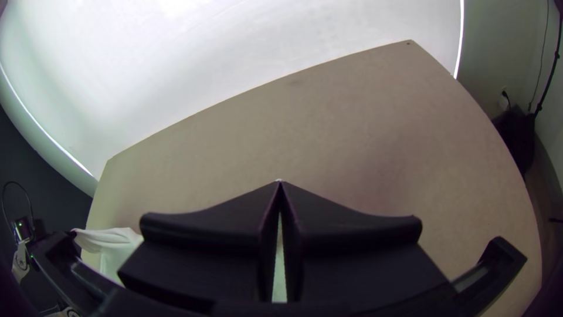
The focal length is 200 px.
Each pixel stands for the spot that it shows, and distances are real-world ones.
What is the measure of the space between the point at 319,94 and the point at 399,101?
15.0 centimetres

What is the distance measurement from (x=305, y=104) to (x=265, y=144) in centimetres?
10.4

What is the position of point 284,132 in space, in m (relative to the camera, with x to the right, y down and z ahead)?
(0.006, -0.002, 0.347)

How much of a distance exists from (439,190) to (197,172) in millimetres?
407

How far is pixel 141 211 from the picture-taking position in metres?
0.37

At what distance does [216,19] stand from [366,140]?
0.39m

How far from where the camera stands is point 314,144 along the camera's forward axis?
0.31 metres

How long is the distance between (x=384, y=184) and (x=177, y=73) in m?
0.51

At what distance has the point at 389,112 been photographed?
11.25 inches

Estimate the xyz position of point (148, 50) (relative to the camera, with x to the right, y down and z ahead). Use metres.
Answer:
(-0.335, -0.211, 0.400)

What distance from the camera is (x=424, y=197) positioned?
0.19m

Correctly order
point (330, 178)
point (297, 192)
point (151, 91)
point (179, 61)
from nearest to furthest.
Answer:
1. point (297, 192)
2. point (330, 178)
3. point (179, 61)
4. point (151, 91)

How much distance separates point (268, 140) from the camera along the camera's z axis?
0.35m

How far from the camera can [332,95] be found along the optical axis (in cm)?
35.8

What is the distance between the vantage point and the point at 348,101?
333mm

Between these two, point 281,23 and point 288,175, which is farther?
point 281,23

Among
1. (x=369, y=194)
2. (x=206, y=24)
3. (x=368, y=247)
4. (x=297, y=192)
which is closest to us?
(x=368, y=247)

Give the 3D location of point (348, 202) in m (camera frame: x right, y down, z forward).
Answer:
(0.085, 0.085, 0.231)

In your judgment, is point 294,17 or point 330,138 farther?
point 294,17

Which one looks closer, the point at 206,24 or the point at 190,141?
the point at 206,24

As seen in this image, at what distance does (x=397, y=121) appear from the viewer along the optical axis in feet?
0.88

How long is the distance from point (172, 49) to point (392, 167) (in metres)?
0.51

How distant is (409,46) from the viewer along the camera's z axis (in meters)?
0.36
